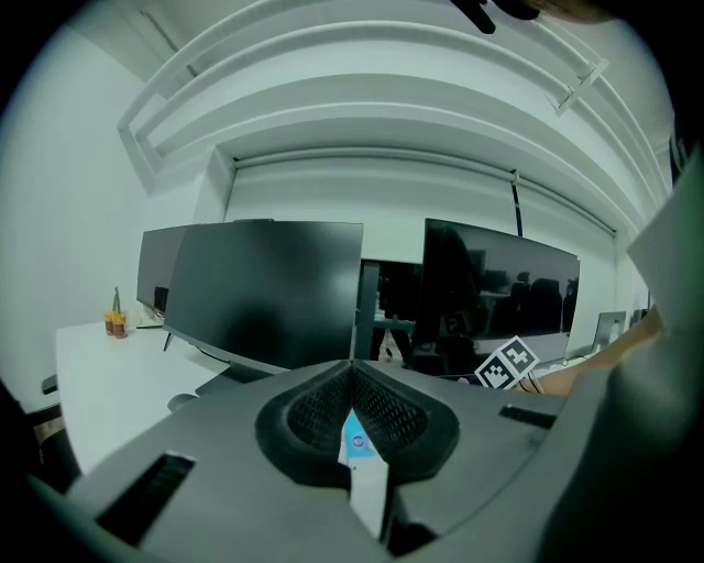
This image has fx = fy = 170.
the spot at x=250, y=351 z distance from camera:
30.2 centimeters
the spot at x=261, y=321 z distance from camera:
31.6 centimeters
the spot at x=485, y=350 z distance from camera:
33.2 centimeters
the spot at x=265, y=373 z distance from camera:
40.1 centimeters
